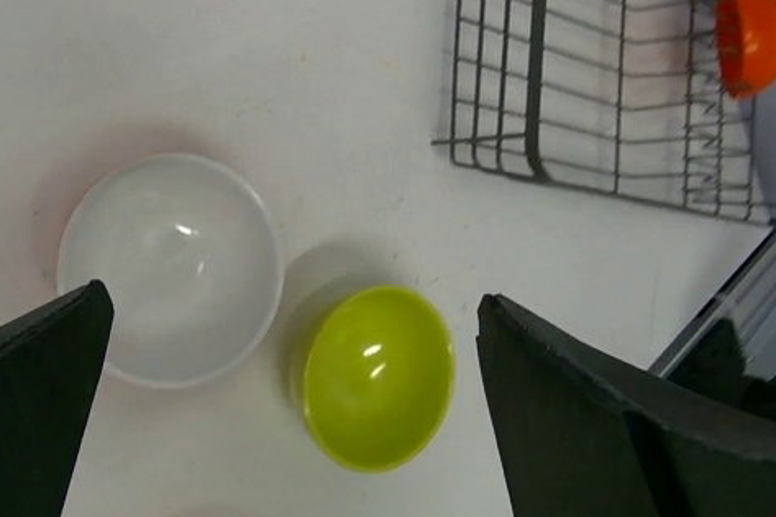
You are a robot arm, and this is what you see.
How wide do my fingers need to spread to hold the green bowl near <376, 381>? Report lengths in m. No need to be exact. Reply in plain English.
0.11 m wide.

Depth reading at the white bowl near <176, 233>? Report lengths in m. No need to be exact. Reply in plain English.
I'd estimate 0.37 m.

How far is it from the white bowl near <176, 233> over to the green bowl near <376, 381>? Report lengths in m. No need to be exact. Reply in plain English.
It's about 0.17 m.

